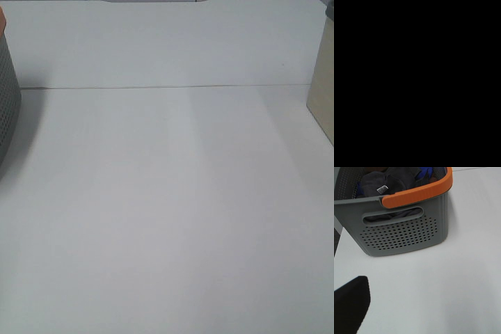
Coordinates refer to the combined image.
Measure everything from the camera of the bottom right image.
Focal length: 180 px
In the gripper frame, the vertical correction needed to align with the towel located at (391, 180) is 0.052 m up.
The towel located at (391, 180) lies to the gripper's left.
